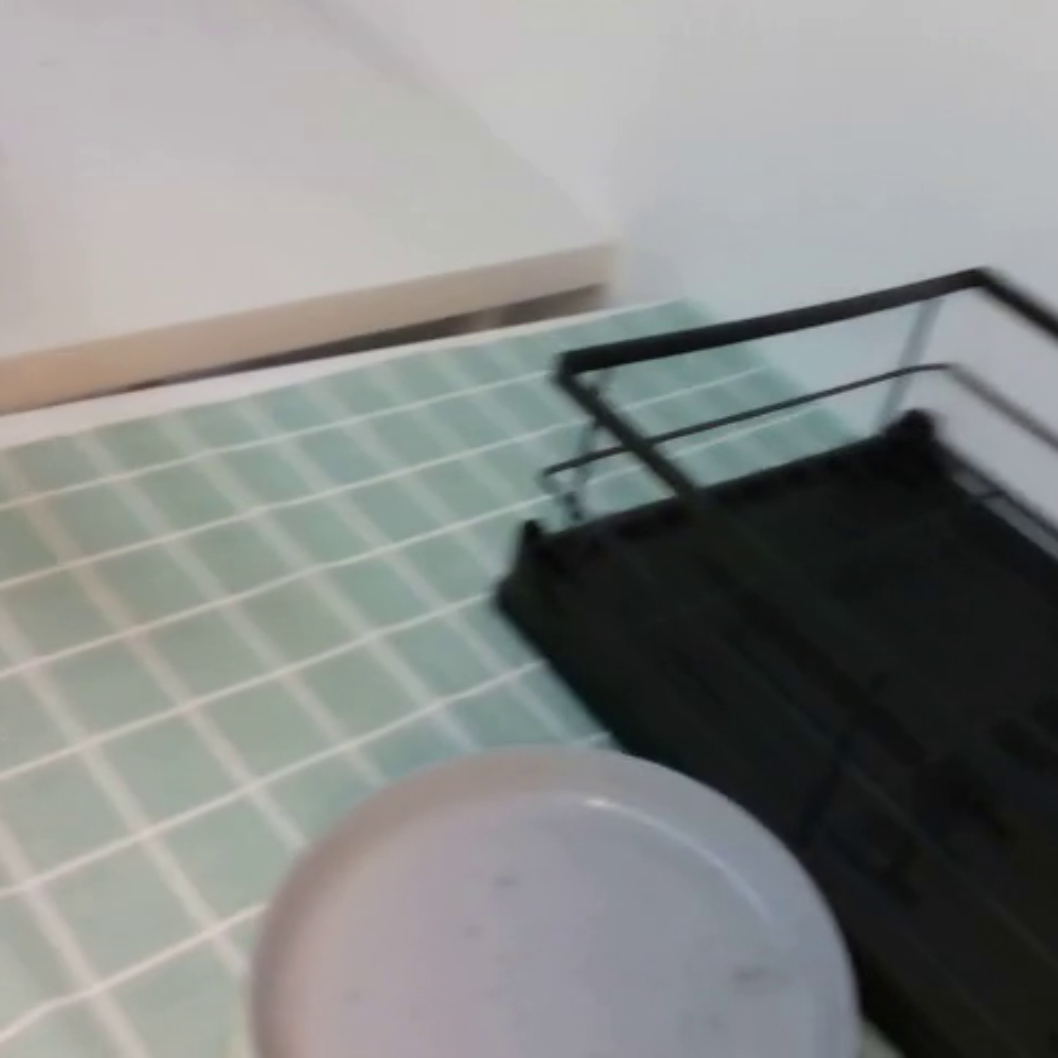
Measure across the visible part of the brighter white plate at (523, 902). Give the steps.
Actual size ~ 18.2 cm
Edge pixels: (274, 902), (823, 902)
Size in pixels = 823 - 274 = 549 px
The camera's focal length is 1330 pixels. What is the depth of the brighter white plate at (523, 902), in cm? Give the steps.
Depth = focal length * actual size / size in pixels = 1330 * 18.2 / 549 = 44.1 cm
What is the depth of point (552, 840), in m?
0.470
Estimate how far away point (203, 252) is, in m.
0.726
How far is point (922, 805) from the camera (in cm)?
52.7
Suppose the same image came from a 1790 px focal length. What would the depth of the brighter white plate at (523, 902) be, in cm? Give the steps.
Depth = focal length * actual size / size in pixels = 1790 * 18.2 / 549 = 59.3 cm
